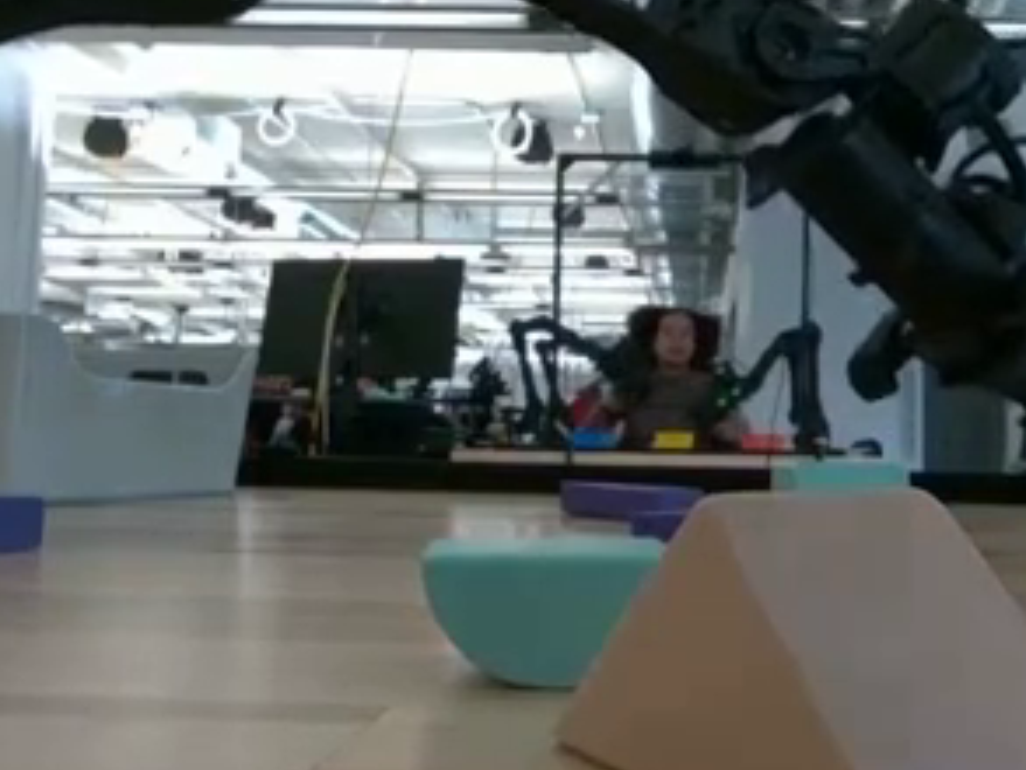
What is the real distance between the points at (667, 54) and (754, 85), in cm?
4.4
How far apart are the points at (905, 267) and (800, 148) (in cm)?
7.8
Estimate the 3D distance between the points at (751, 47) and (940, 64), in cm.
10.7
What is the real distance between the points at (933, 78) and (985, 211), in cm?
7.1
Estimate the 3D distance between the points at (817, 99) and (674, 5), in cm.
10.2
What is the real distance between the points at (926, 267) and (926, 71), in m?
0.099
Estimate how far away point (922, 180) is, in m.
0.567
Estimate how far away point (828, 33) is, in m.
0.538
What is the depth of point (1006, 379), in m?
0.570
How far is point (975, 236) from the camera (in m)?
0.567
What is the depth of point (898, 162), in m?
0.558
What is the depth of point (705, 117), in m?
0.576
